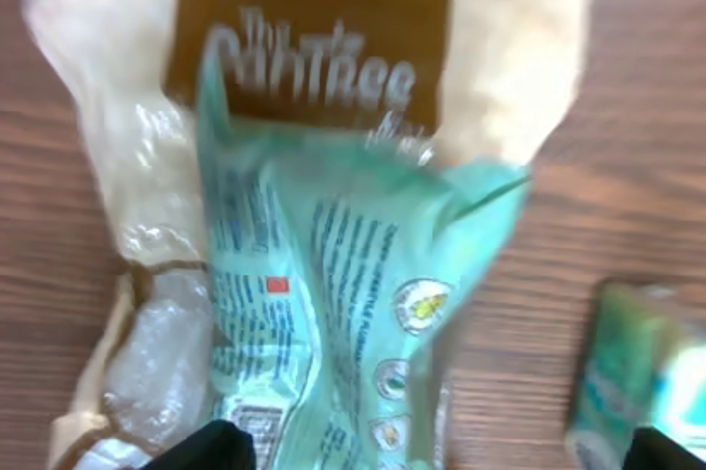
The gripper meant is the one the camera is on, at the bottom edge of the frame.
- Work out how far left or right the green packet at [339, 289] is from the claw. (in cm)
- 1.9 centimetres left
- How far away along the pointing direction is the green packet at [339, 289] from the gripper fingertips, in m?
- About 0.030 metres
